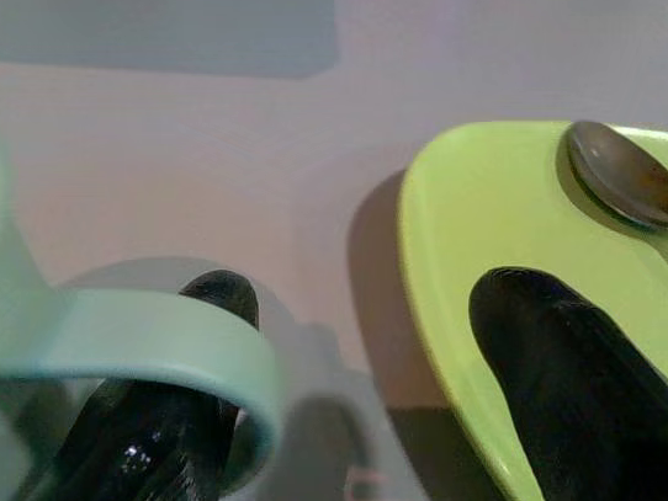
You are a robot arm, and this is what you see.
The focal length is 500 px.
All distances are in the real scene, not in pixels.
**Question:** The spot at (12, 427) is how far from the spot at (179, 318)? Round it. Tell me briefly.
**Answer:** About 0.03 metres.

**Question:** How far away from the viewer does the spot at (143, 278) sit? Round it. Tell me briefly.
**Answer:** Depth: 0.16 metres.

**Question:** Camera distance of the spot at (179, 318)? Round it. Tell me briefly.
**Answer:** 0.07 metres.

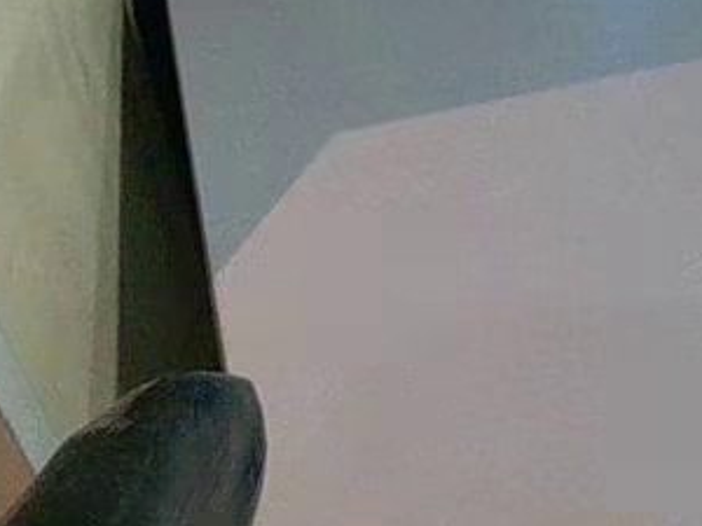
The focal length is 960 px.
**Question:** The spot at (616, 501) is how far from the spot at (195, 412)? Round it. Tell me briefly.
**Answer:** About 0.14 metres.

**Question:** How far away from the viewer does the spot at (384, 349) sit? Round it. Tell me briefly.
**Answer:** Depth: 0.26 metres.

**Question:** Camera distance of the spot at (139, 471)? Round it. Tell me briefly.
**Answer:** 0.08 metres.

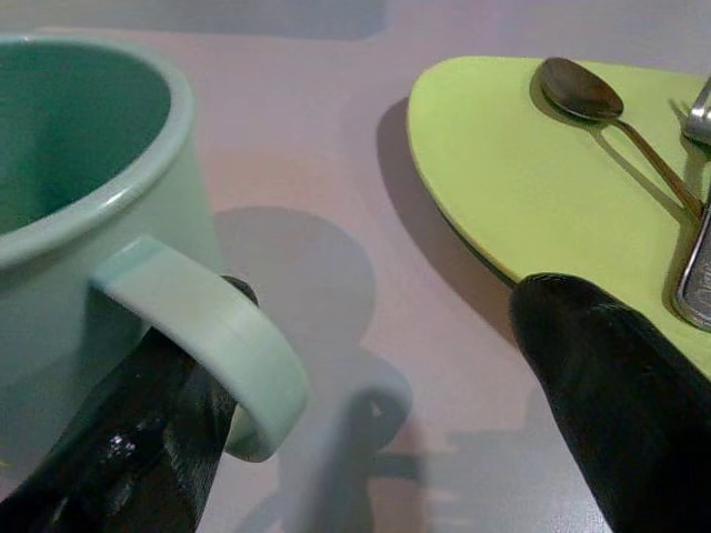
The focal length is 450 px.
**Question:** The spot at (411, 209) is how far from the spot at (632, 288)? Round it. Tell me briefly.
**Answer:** About 0.09 metres.

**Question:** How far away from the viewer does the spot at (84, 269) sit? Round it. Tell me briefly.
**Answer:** Depth: 0.07 metres.

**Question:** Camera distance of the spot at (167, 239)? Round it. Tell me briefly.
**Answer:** 0.09 metres.

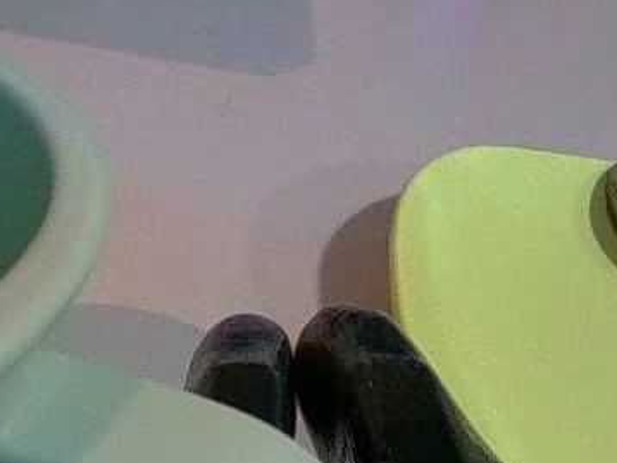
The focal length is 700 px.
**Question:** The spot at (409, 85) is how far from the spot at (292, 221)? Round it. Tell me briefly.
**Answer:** About 0.12 metres.

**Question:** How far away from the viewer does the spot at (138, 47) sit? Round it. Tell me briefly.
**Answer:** Depth: 0.28 metres.

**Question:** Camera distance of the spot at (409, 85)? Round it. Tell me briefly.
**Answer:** 0.30 metres.

